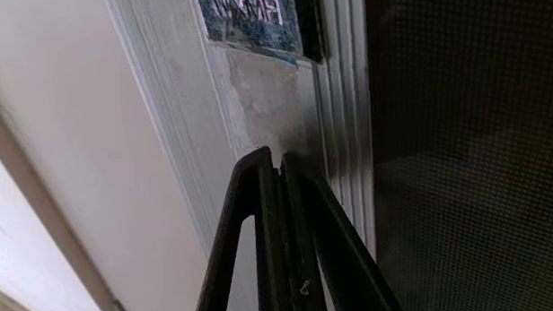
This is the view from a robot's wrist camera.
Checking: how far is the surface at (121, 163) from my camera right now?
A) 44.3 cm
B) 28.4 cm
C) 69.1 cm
C)
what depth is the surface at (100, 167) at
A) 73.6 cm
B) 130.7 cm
A)
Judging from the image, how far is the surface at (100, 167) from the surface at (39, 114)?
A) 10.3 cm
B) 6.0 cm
A)
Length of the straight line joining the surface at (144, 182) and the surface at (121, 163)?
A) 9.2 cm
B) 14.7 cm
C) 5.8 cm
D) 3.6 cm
D)
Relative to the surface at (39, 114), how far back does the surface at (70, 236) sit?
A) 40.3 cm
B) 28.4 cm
B)
